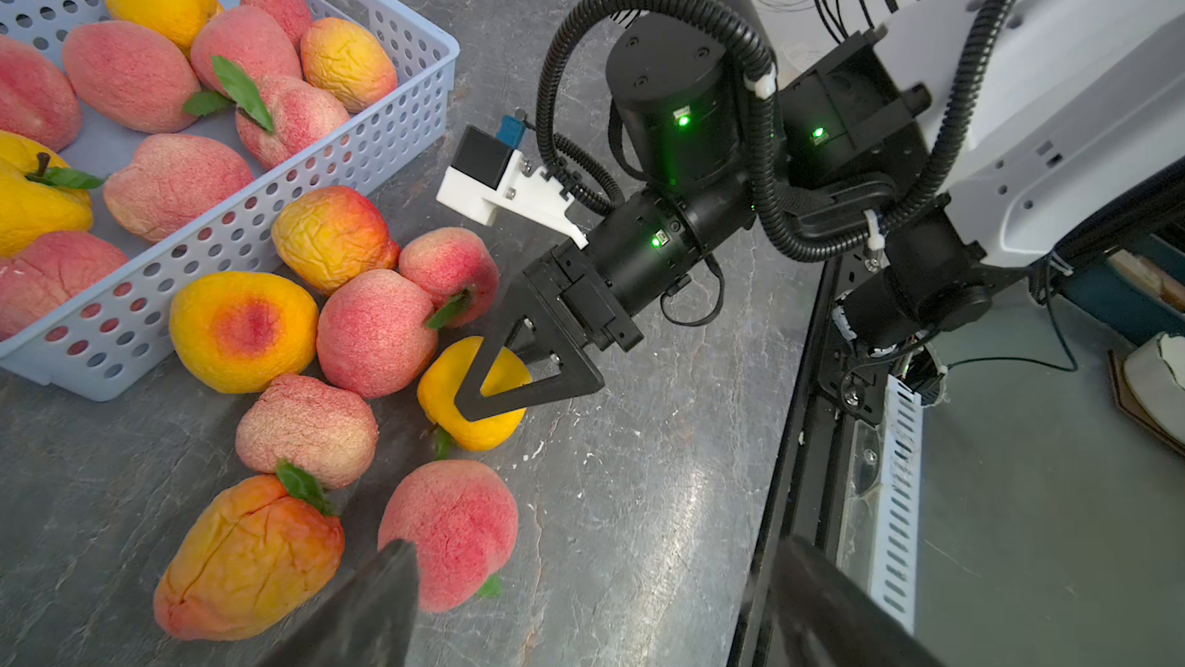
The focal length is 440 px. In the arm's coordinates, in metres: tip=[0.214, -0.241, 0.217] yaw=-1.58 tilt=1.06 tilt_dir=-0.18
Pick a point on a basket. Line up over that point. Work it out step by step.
Basket: at (88, 349)
Where the gripper would land: (494, 588)
Offset right in the image ≈ -0.222 m
Offset up in the image ≈ 0.095 m
Image right, in the arm's axes = (cos(yaw), sin(yaw)) = (cos(-1.58), sin(-1.58)) = (-0.009, -1.000)
Image up, in the arm's axes = (-sin(yaw), cos(yaw)) = (1.000, -0.009)
Move = offset right · image right + offset up · image up = -0.222 · (-0.009, -1.000) + 0.095 · (1.000, -0.009) = (0.097, 0.221) m
Goal = tip + move = (0.214, -0.241) + (0.097, 0.221) = (0.311, -0.020) m
Length of the move = √(0.097² + 0.221²) = 0.241 m
Already lined up (within 0.02 m)? 0.241 ≥ 0.02, so no
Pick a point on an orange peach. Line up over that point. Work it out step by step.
Orange peach: at (331, 232)
Where the gripper would land: (494, 588)
Offset right in the image ≈ -0.130 m
Offset up in the image ≈ 0.177 m
Image right, in the arm's axes = (cos(yaw), sin(yaw)) = (cos(-1.58), sin(-1.58)) = (-0.009, -1.000)
Image up, in the arm's axes = (-sin(yaw), cos(yaw)) = (1.000, -0.009)
Move = offset right · image right + offset up · image up = -0.130 · (-0.009, -1.000) + 0.177 · (1.000, -0.009) = (0.178, 0.128) m
Goal = tip + move = (0.214, -0.241) + (0.178, 0.128) = (0.392, -0.113) m
Length of the move = √(0.178² + 0.128²) = 0.219 m
Already lined up (within 0.02 m)? 0.219 ≥ 0.02, so no
